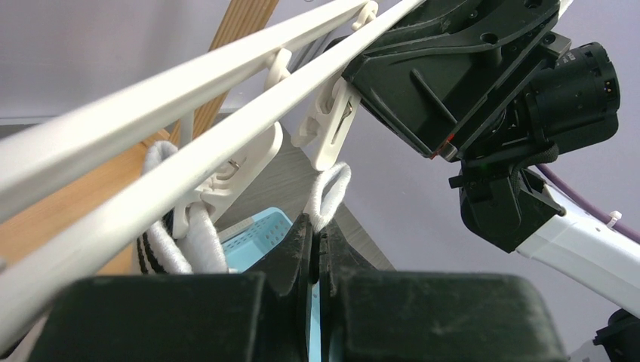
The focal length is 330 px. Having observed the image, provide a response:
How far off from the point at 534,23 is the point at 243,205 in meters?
0.554

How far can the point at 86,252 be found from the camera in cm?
6.4

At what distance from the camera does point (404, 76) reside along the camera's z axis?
152 mm

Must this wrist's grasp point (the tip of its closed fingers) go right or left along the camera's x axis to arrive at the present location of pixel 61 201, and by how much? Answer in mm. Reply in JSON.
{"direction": "left", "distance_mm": 346}

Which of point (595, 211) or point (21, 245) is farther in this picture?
point (21, 245)

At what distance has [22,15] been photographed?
0.400 m

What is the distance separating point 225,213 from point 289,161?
0.858ft

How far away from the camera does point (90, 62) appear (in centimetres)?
49.8

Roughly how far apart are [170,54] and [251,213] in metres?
0.326

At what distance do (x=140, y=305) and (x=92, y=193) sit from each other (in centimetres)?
53.7

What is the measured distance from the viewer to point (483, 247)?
0.703 m

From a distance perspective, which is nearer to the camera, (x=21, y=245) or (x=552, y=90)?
(x=552, y=90)

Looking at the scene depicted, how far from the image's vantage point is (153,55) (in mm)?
561

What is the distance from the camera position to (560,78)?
0.226 meters

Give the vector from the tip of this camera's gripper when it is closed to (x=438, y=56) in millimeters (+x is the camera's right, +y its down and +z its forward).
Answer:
(61, -79, 9)

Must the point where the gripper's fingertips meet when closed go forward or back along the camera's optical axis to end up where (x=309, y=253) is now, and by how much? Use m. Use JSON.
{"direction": "back", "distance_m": 0.049}

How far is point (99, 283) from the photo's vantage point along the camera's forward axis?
3.4cm

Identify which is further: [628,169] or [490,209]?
[628,169]

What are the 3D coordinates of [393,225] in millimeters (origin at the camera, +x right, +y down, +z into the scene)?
(182, 103, 804)

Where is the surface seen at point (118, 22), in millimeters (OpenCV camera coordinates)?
(-298, -239, 479)

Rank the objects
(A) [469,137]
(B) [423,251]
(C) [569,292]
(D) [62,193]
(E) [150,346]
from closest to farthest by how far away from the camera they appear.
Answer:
(E) [150,346] → (A) [469,137] → (D) [62,193] → (C) [569,292] → (B) [423,251]

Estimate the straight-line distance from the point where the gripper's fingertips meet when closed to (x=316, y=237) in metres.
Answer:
0.034

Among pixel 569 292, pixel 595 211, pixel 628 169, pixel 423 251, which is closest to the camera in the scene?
pixel 595 211

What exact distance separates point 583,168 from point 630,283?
0.388 meters

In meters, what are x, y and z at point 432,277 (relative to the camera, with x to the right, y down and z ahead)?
(0.012, 0.010, 0.034)

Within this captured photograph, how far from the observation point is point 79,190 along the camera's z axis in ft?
1.508

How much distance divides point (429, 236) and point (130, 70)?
69.4 cm
